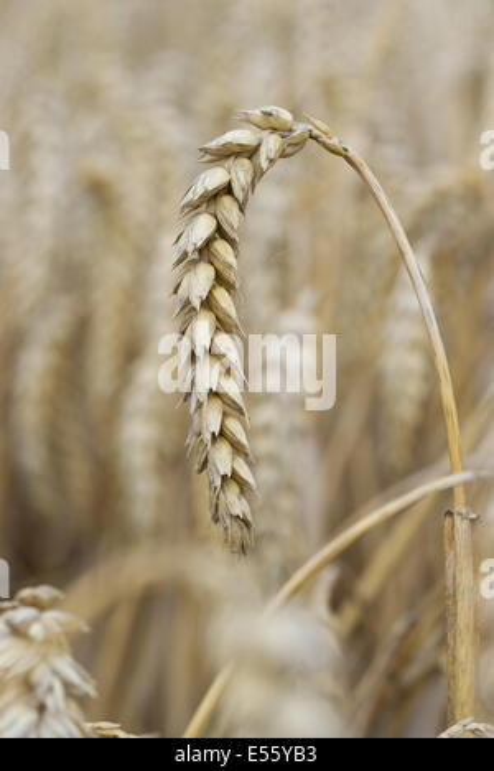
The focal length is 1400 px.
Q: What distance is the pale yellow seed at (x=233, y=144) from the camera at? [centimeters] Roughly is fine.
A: around 28 centimetres
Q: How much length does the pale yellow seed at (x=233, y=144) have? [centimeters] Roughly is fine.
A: around 1 centimetre
